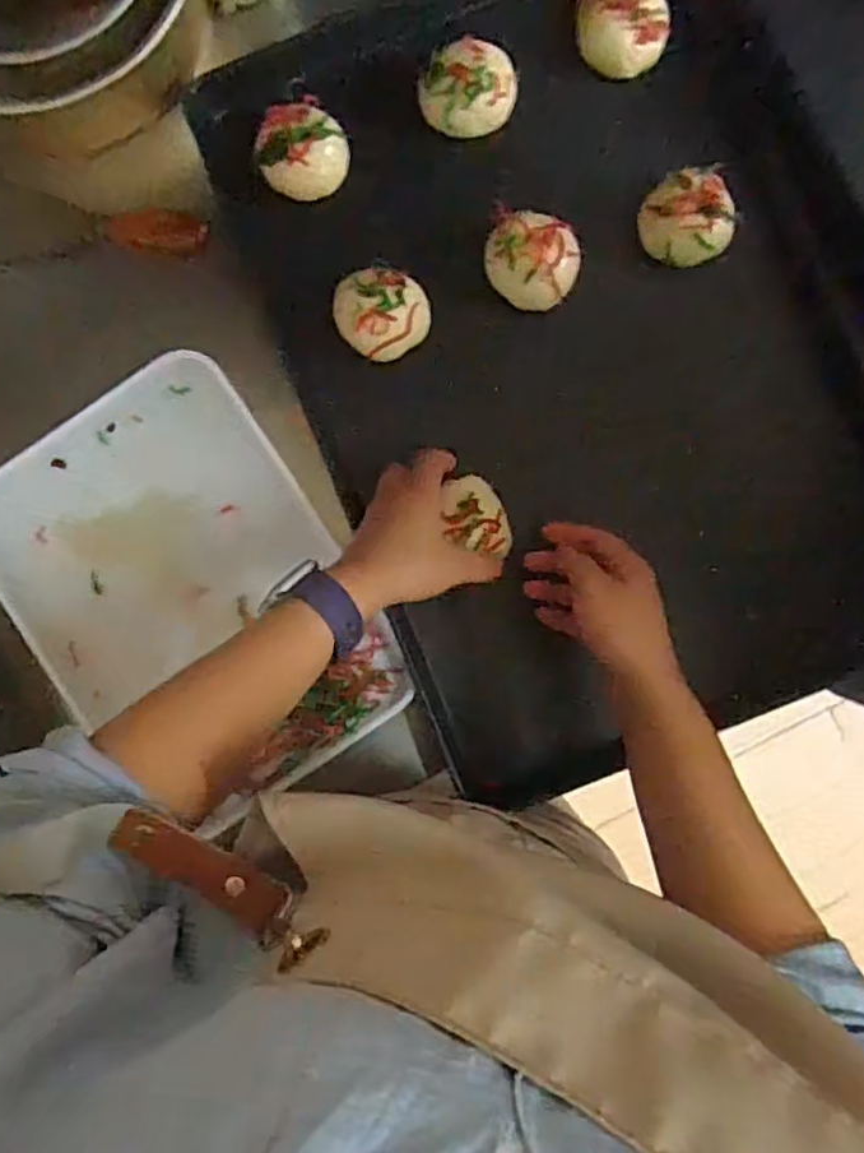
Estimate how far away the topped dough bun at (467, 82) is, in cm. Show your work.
Opposite edges: (467, 35), (467, 140)
Physical size ≈ 7.9 cm
Apparent size = 140 − 35 = 105 px
Focal length ≈ 770 px
Depth = focal length × physical size / apparent size = 770 × 7.9 / 105 = 57.9 cm
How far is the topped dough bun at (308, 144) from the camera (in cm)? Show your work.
Opposite edges: (304, 97), (304, 202)
Physical size ≈ 7.8 cm
Apparent size = 202 − 97 = 105 px
Depth = focal length × physical size / apparent size = 770 × 7.8 / 105 = 57.2 cm
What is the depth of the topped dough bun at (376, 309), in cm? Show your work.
Opposite edges: (331, 314), (432, 314)
Physical size ≈ 7.4 cm
Apparent size = 432 − 331 = 101 px
Depth = focal length × physical size / apparent size = 770 × 7.4 / 101 = 56.4 cm
